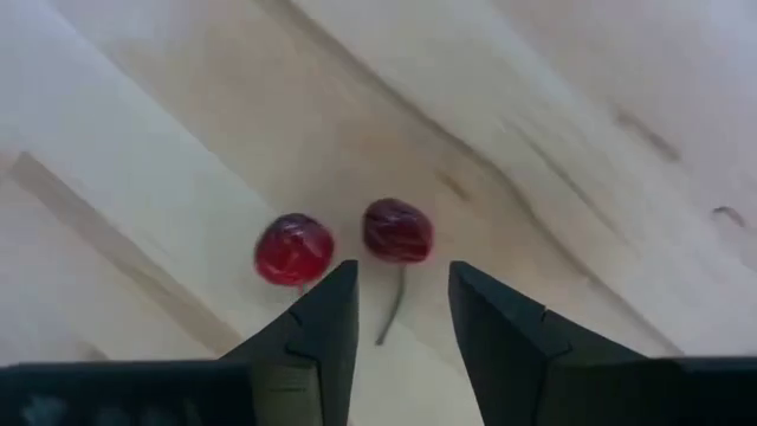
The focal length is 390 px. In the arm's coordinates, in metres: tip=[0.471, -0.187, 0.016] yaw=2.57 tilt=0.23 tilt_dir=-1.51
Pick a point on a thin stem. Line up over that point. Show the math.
Thin stem: pixel (400, 282)
Where the gripper would land: (415, 267)
Offset right in the picture ~ -0.005 m
Offset up in the picture ~ -0.008 m
Picture right, in the arm's axes = (cos(yaw), sin(yaw)) = (cos(2.57), sin(2.57)) = (-0.841, 0.541)
Picture up, in the arm's axes = (-sin(yaw), cos(yaw)) = (-0.541, -0.841)
Move = offset right * picture right + offset up * picture up = -0.005 * (-0.841, 0.541) + (-0.008) * (-0.541, -0.841) = (0.009, 0.004) m
Goal = tip + move = (0.471, -0.187) + (0.009, 0.004) = (0.480, -0.183) m
Length of the move = sqrt(0.009**2 + 0.004**2) = 0.010 m
Lined up before moving (within 0.02 m)? 0.010 < 0.02, so yes
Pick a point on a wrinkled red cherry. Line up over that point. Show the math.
Wrinkled red cherry: pixel (296, 243)
Where the gripper would land: (415, 267)
Offset right in the picture ~ -0.033 m
Offset up in the picture ~ 0.009 m
Picture right, in the arm's axes = (cos(yaw), sin(yaw)) = (cos(2.57), sin(2.57)) = (-0.841, 0.541)
Picture up, in the arm's axes = (-sin(yaw), cos(yaw)) = (-0.541, -0.841)
Move = offset right * picture right + offset up * picture up = -0.033 * (-0.841, 0.541) + 0.009 * (-0.541, -0.841) = (0.023, -0.025) m
Goal = tip + move = (0.471, -0.187) + (0.023, -0.025) = (0.494, -0.212) m
Length of the move = sqrt(0.023**2 + (-0.025)**2) = 0.034 m
Lined up before moving (within 0.02 m)? 0.034 >= 0.02, so no
